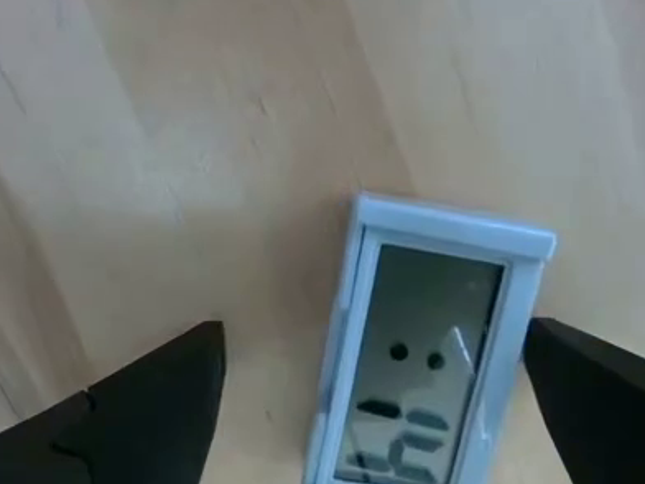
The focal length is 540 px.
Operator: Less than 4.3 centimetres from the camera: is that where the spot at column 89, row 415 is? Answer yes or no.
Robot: No
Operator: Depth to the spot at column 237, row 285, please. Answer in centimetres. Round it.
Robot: Depth: 11 centimetres.
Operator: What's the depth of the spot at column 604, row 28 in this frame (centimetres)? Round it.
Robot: The depth is 10 centimetres.
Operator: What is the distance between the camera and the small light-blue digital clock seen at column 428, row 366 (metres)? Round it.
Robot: Roughly 0.10 metres.
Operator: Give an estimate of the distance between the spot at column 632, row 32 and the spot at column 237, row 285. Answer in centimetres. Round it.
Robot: The distance is about 9 centimetres.
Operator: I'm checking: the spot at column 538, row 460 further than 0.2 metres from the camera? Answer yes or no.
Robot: No
